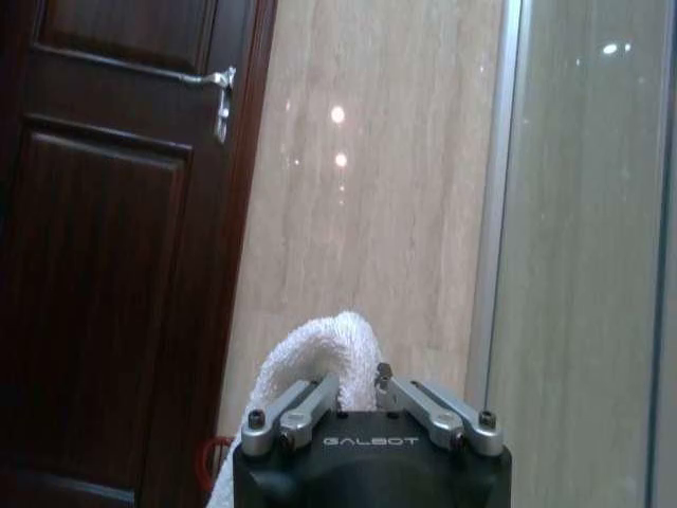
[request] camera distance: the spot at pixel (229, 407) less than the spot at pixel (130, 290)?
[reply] yes
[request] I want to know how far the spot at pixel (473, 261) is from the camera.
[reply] 765 millimeters
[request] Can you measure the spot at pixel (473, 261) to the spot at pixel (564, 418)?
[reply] 330 millimeters
